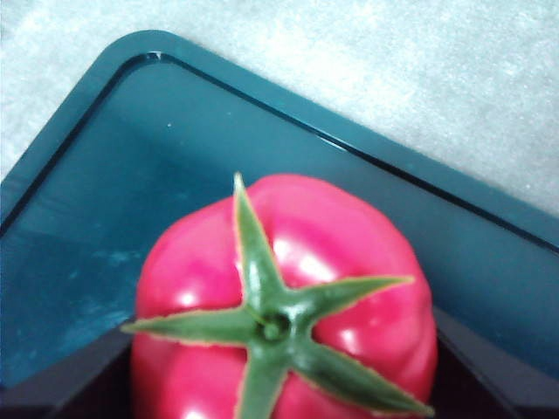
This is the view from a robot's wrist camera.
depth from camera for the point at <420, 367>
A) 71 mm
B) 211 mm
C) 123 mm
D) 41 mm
A
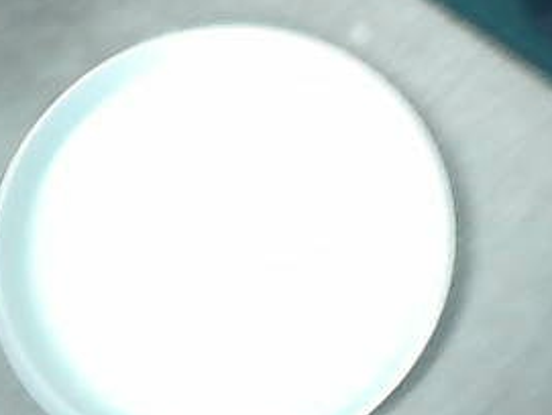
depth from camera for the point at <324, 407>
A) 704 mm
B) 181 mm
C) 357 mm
C
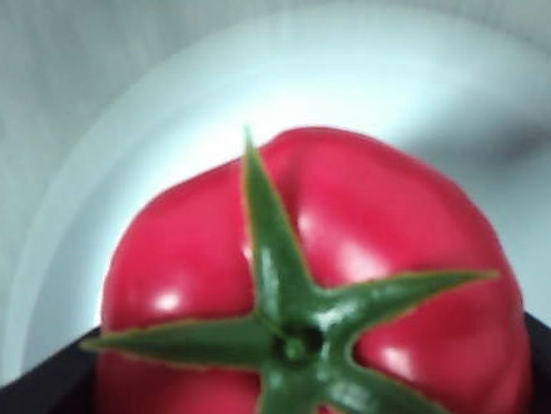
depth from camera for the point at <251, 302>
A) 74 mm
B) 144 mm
A
